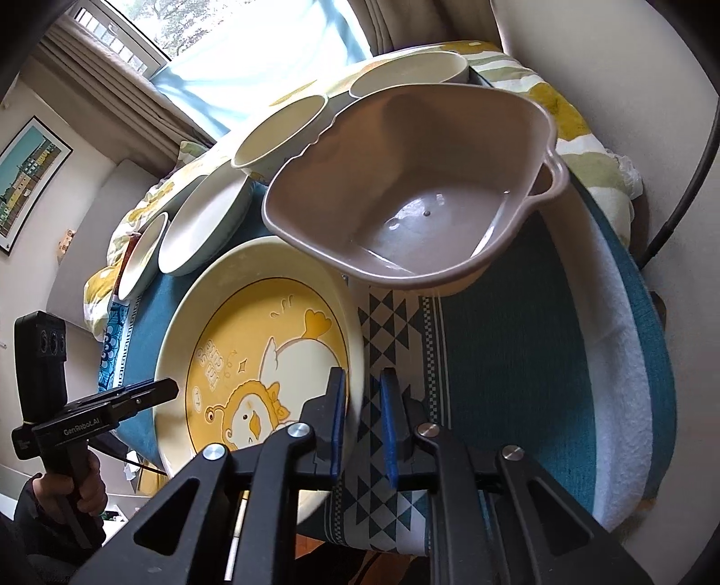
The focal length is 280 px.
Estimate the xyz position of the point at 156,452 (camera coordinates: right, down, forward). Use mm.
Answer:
(-220, 156, 206)

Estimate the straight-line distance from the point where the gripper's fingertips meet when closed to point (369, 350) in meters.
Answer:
0.03

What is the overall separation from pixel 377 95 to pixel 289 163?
0.281 ft

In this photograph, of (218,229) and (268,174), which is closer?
(268,174)

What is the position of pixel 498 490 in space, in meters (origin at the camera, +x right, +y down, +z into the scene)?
(0.037, 0.049, 0.055)

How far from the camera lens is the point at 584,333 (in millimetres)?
106

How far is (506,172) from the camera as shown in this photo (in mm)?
140

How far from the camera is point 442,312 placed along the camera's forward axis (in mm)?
146

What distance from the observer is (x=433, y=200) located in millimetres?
175

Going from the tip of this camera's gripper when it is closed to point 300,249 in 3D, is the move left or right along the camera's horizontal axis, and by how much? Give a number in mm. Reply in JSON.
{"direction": "left", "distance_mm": 27}

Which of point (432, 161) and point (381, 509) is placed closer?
point (381, 509)

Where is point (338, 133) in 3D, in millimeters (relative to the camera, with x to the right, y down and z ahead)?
(-16, -125, 170)

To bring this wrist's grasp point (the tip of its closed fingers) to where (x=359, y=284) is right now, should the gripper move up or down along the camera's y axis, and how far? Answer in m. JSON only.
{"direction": "up", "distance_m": 0.052}

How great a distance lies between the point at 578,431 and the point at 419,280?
0.356 ft

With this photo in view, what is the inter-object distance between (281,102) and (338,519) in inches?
50.06

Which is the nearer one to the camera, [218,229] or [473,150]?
[473,150]

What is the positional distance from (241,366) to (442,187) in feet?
0.62

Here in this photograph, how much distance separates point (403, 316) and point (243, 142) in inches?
10.23

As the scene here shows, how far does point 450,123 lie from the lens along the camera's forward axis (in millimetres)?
151

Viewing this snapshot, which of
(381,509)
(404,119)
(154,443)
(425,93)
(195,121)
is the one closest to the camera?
(381,509)

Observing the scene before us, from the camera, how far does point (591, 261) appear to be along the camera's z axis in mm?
116

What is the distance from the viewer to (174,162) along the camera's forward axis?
129.0 cm

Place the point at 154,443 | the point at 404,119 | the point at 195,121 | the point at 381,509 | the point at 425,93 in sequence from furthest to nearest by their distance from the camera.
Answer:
1. the point at 195,121
2. the point at 154,443
3. the point at 404,119
4. the point at 425,93
5. the point at 381,509

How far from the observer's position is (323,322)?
164 millimetres

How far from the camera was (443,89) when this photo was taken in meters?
0.14

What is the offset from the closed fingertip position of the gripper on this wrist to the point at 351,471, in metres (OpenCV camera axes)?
(-0.006, 0.052, 0.001)

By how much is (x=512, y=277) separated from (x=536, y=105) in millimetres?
100
